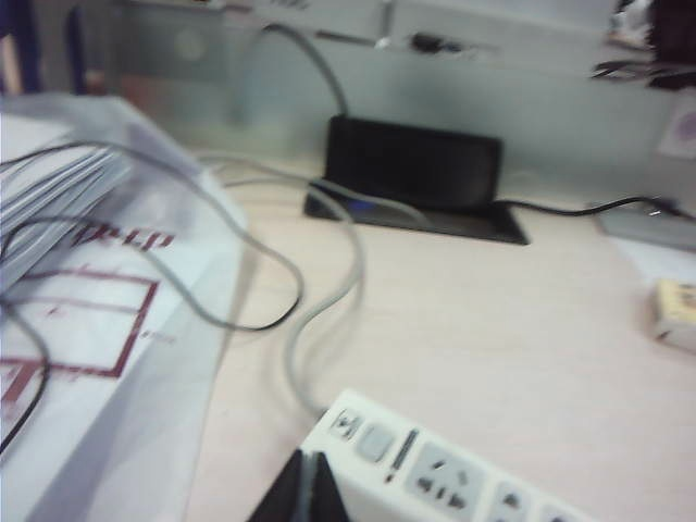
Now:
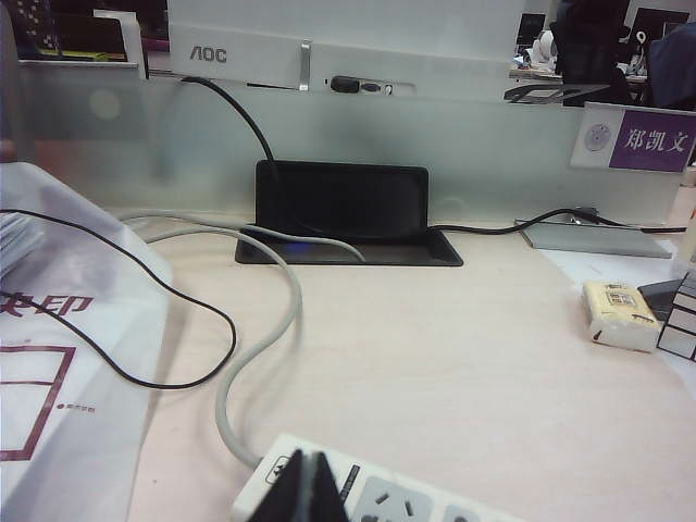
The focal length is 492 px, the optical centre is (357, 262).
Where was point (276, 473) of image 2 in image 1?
[342, 424]
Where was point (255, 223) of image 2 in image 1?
[324, 177]
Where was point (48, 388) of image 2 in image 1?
[134, 316]
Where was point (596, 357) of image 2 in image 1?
[660, 357]
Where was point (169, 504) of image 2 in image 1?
[238, 436]
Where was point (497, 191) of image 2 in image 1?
[573, 171]
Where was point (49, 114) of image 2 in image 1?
[138, 50]
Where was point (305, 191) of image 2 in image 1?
[375, 151]
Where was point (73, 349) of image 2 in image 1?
[157, 283]
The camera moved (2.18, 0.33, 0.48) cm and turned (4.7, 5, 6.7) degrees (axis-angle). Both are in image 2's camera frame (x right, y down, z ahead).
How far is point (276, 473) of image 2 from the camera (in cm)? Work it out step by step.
Same point in image 1: (342, 424)
Lens distortion: small
Without the rotation = (342, 424) rotated by (-4.7, -5, -6.7) degrees = (320, 474)
Parallax in x = 320 - 276 = 44 px
Pixels from centre = 320 - 357 = -37 px
Depth = (focal length * move right - pixels from centre * move ahead) / parallax = (492 * 2.18 - (-37) * 0.48) / 44 = (1072.56 - (-17.76)) / 44 = 1090.32 / 44 = 24.8 cm
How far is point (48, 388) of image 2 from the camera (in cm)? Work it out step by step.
Same point in image 1: (134, 316)
Lens distortion: small
Without the rotation = (134, 316) rotated by (-4.7, -5, -6.7) degrees = (87, 391)
Parallax in x = 87 - 48 = 39 px
Pixels from centre = 87 - 357 = -270 px
Depth = (focal length * move right - pixels from centre * move ahead) / parallax = (492 * 2.18 - (-270) * 0.48) / 39 = (1072.56 - (-129.6)) / 39 = 1202.16 / 39 = 30.8 cm
